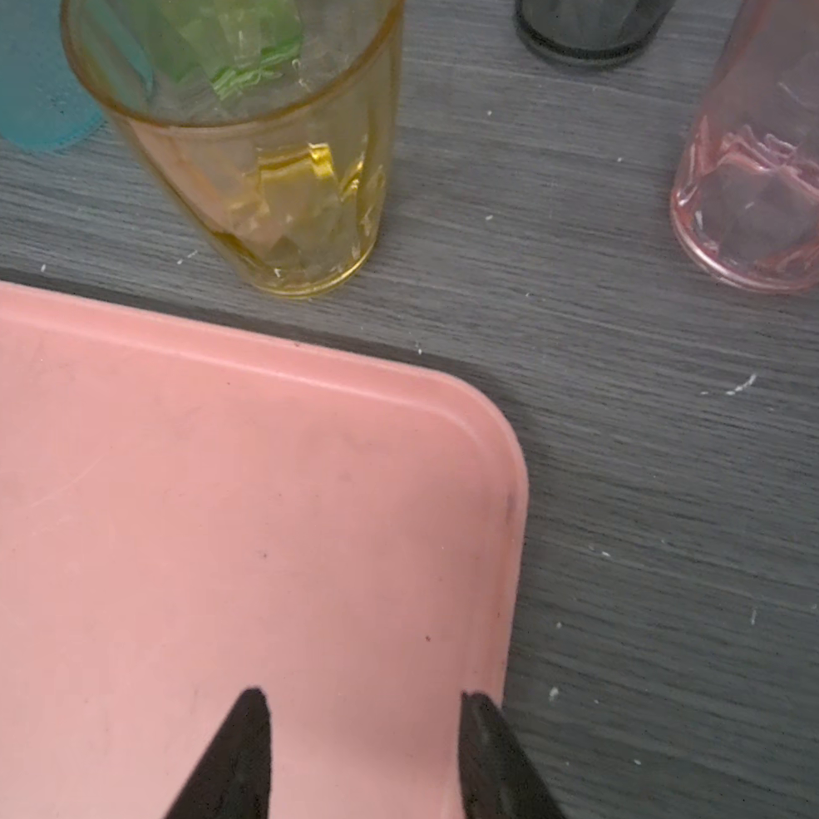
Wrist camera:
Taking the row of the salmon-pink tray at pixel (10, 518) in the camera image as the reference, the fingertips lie below it.
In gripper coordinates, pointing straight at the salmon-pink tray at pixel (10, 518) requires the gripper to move down.
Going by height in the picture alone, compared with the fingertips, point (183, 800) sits lower.
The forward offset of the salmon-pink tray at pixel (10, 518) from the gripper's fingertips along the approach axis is 3.6 in.
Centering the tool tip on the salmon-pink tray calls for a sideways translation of 4.7 in left.
